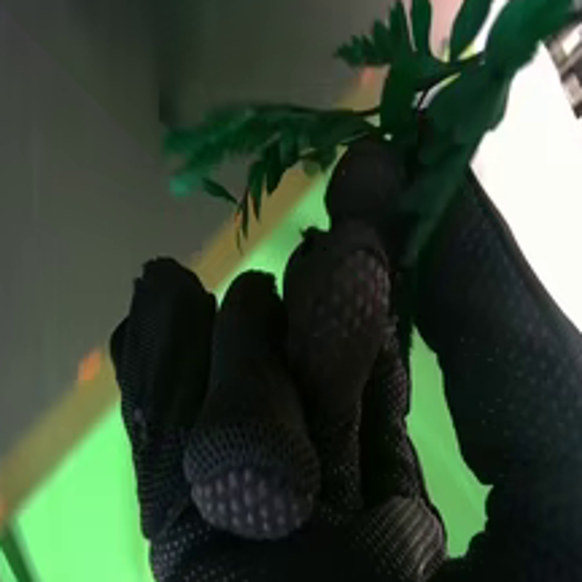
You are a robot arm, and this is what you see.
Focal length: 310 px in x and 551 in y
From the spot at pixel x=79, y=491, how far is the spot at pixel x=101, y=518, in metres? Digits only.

0.10

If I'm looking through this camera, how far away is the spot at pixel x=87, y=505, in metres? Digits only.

1.10

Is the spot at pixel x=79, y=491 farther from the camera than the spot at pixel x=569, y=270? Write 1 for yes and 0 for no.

0

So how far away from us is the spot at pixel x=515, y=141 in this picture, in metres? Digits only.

2.41

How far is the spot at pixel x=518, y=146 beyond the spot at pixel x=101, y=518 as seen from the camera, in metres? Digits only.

1.31

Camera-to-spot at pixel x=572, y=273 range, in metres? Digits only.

2.28

